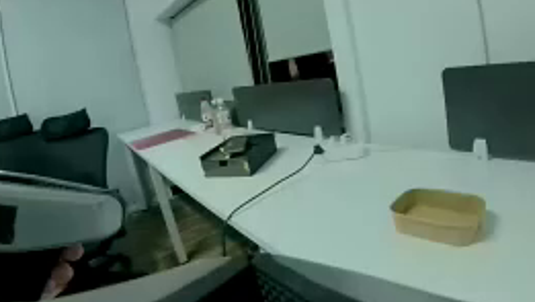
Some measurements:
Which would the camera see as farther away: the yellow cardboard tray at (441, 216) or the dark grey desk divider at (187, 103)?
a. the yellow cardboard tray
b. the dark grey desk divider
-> b
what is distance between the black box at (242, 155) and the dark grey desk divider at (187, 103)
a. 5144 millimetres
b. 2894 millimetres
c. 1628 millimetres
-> c
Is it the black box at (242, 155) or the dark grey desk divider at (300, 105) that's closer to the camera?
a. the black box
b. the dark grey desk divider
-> a
